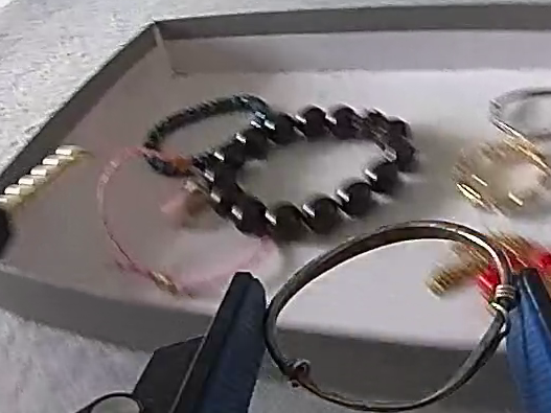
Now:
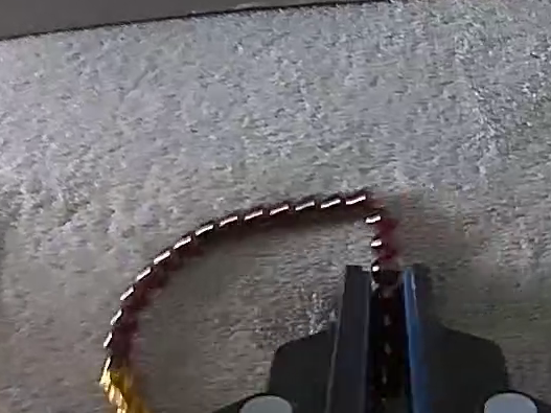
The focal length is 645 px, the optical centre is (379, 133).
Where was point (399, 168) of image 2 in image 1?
out of view
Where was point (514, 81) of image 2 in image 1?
out of view
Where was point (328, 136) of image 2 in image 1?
out of view
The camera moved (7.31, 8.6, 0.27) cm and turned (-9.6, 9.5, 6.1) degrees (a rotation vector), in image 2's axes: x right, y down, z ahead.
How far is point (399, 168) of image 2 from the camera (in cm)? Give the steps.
In image 1: out of view, so can't triangulate
Depth by eye ~ 14.4 cm
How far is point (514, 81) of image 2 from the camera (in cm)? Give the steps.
In image 1: out of view, so can't triangulate
Depth by eye ~ 15.8 cm
